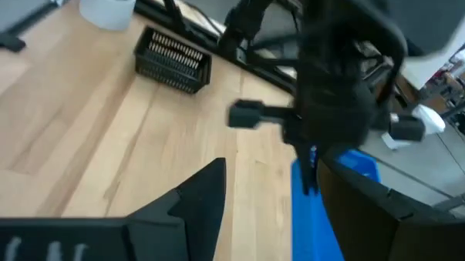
left or right from the gripper to the black basket at pixel (180,73) ... left
the black basket at pixel (180,73) axial distance ahead of gripper ... 399 millimeters
